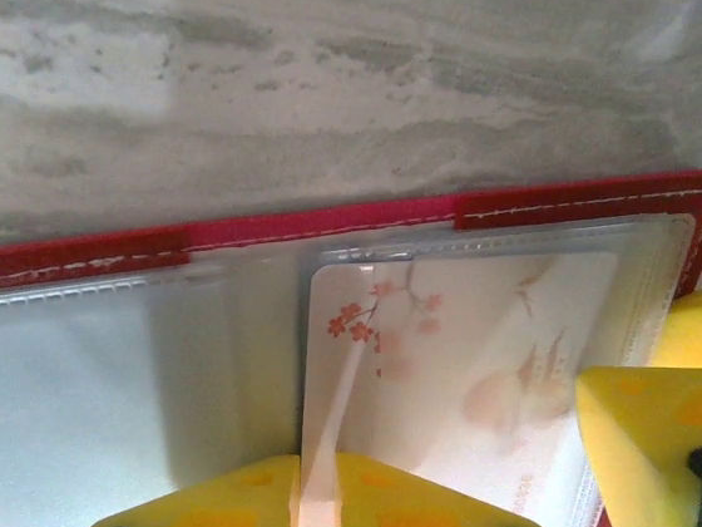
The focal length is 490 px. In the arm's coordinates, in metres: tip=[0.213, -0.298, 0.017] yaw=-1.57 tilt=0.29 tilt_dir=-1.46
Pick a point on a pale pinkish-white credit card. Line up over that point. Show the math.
Pale pinkish-white credit card: at (465, 359)
Spot straight below the gripper: (313, 480)
Gap right in the image ≈ 0.027 m
Gap up in the image ≈ 0.023 m
Image right, in the arm's axes = (cos(yaw), sin(yaw)) = (cos(-1.57), sin(-1.57)) = (0.001, -1.000)
Image up, in the arm's axes = (-sin(yaw), cos(yaw)) = (1.000, 0.001)
Move = gap right · image right + gap up · image up = 0.027 · (0.001, -1.000) + 0.023 · (1.000, 0.001) = (0.023, -0.027) m
New position = tip + move = (0.213, -0.298) + (0.023, -0.027) = (0.236, -0.325) m
Distance to move = √(0.023² + (-0.027)²) = 0.035 m
Lined up to begin with (within 0.02 m)? 0.035 ≥ 0.02, so no
